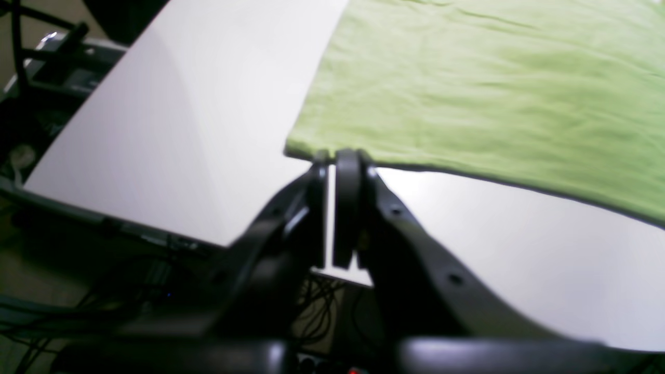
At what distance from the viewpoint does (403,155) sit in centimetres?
22.7

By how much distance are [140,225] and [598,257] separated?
1.081 ft

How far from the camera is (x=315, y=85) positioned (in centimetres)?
25.7

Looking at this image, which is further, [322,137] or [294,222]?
[322,137]

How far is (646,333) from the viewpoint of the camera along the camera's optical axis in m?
0.175

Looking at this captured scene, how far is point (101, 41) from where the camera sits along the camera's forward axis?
0.813 m

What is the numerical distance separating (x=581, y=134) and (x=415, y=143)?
5.83 inches

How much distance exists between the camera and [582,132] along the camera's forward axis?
24.3 cm

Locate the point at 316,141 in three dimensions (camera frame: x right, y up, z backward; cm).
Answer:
(-1.8, 3.9, -23.0)

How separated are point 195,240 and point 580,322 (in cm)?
26.2

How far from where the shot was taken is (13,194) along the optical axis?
0.641 metres

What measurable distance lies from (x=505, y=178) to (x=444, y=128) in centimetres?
6.3

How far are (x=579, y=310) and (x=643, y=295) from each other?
4.8 cm

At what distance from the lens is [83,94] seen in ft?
2.421

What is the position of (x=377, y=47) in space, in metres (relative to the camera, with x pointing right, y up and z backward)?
(0.040, 0.143, -0.281)

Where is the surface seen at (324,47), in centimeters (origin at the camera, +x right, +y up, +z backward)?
(-1.4, 14.3, -28.2)

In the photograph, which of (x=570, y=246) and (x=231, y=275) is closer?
(x=231, y=275)

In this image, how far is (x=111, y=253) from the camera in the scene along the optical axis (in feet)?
2.913

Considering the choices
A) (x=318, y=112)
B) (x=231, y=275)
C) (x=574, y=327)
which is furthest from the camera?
(x=318, y=112)

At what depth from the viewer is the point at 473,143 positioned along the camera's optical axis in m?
0.235

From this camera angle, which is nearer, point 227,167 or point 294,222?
point 294,222

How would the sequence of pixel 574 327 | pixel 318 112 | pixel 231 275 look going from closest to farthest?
pixel 231 275 < pixel 574 327 < pixel 318 112

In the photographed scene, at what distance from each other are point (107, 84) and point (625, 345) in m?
0.459
